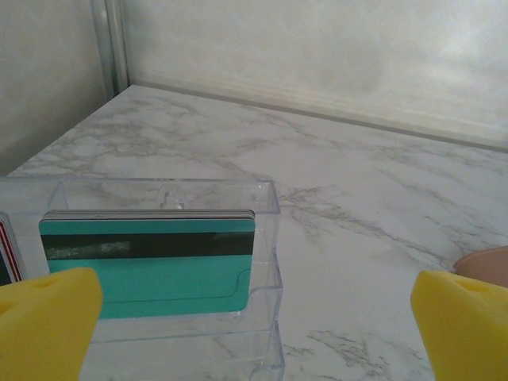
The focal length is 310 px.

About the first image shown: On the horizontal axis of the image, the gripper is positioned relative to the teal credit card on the right.
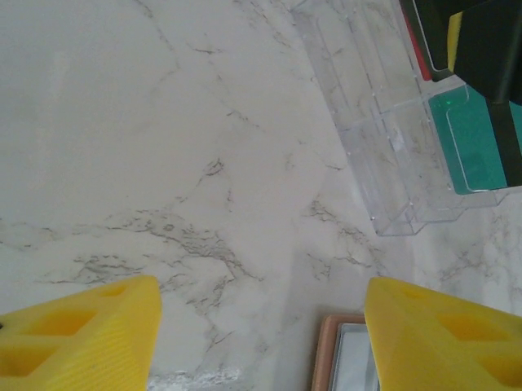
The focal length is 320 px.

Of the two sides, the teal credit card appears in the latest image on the right.
